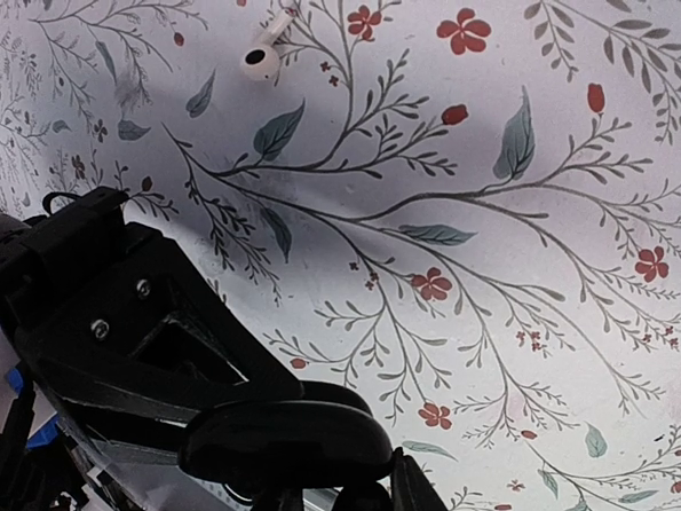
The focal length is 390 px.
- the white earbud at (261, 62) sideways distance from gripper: left: 3 cm
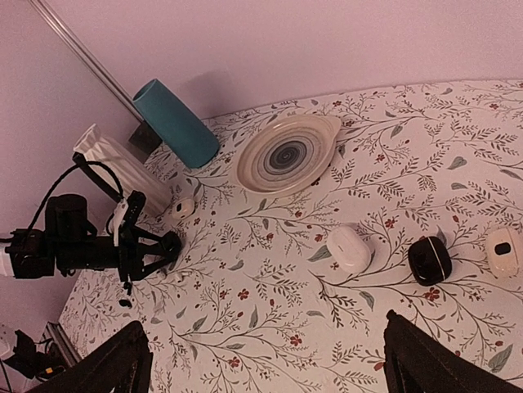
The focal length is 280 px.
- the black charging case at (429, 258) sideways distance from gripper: right: 17 cm
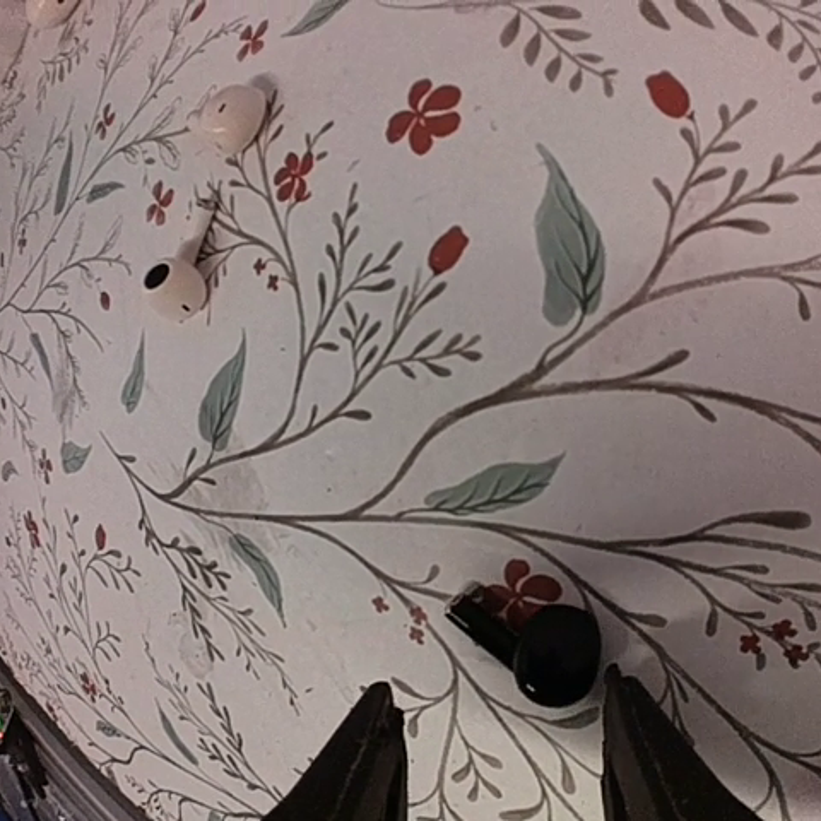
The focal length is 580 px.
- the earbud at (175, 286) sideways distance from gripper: left: 8 cm
